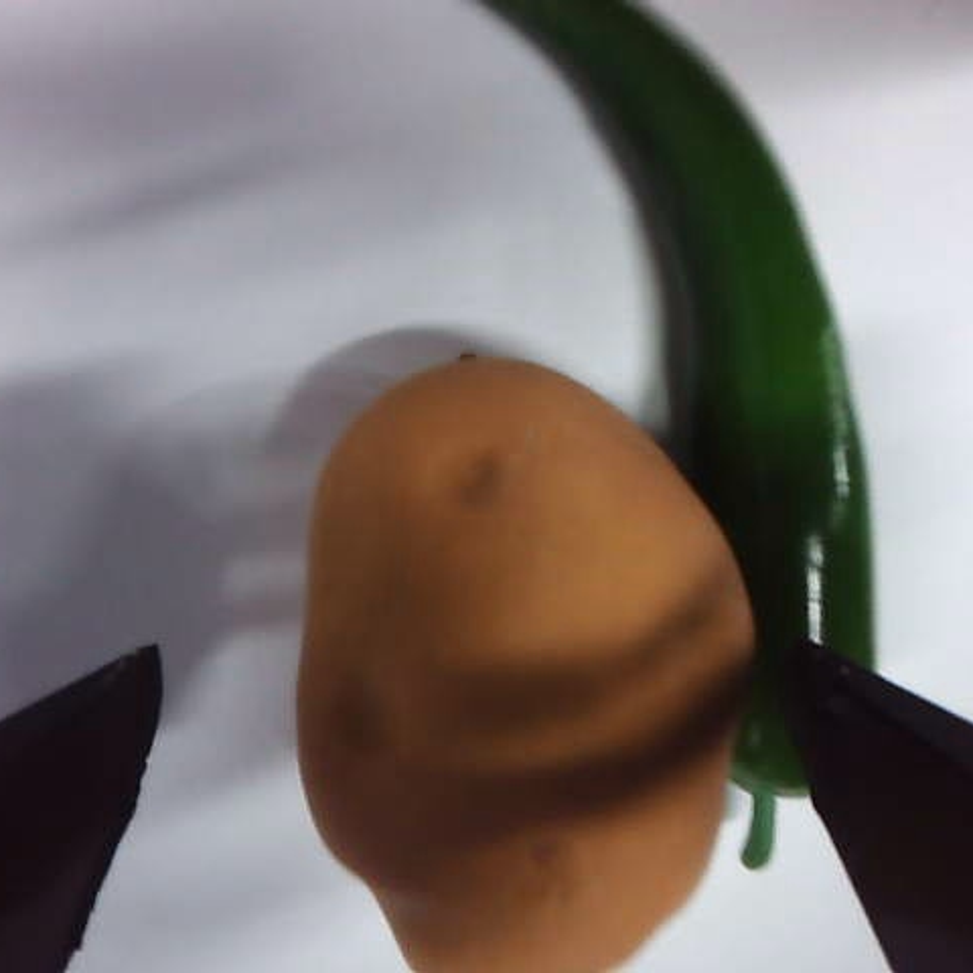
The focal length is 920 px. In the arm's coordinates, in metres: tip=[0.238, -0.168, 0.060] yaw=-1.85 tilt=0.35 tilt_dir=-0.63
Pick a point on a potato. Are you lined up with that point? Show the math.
Potato: at (521, 671)
Spot straight below the gripper: (475, 673)
Offset right in the image ≈ 0.003 m
Offset up in the image ≈ 0.004 m
Image right, in the arm's axes = (cos(yaw), sin(yaw)) = (cos(-1.85), sin(-1.85)) = (-0.276, -0.961)
Image up, in the arm's axes = (-sin(yaw), cos(yaw)) = (0.961, -0.276)
Move = offset right × image right + offset up × image up = 0.003 × (-0.276, -0.961) + 0.004 × (0.961, -0.276) = (0.003, -0.004) m
Target = tip + move = (0.238, -0.168) + (0.003, -0.004) = (0.241, -0.172) m
Length of the move = √(0.003² + (-0.004)²) = 0.005 m
Lined up (within 0.02 m)? 0.005 < 0.02, so yes
